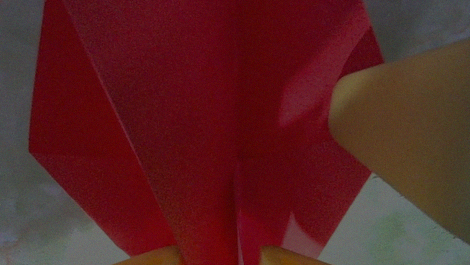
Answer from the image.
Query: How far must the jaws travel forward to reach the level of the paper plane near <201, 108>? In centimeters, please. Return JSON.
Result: {"result_cm": 1.0}
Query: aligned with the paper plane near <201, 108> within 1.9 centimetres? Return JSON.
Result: {"result": false}
